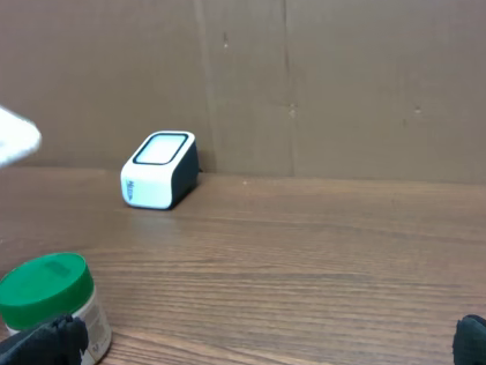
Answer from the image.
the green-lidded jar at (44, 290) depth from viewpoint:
278 millimeters
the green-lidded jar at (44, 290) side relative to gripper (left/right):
left
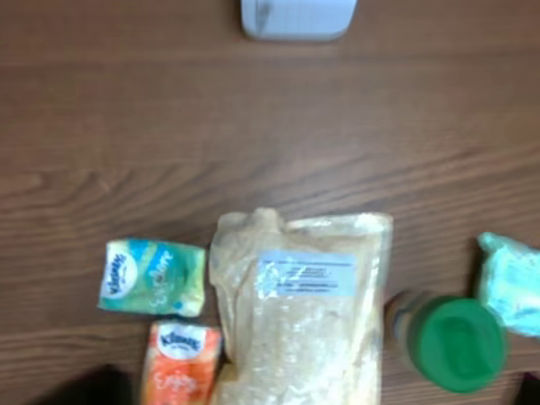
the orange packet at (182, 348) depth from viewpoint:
323 millimeters
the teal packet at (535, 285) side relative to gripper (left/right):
right
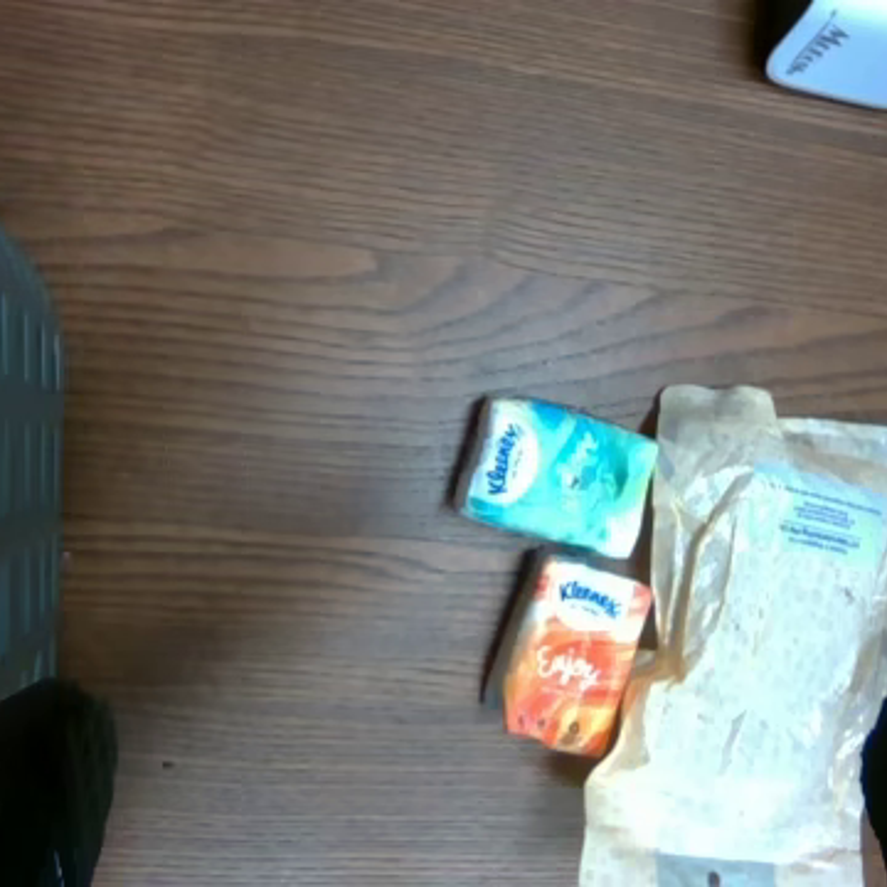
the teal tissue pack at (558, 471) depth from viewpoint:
328 millimeters
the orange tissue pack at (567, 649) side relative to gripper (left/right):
right
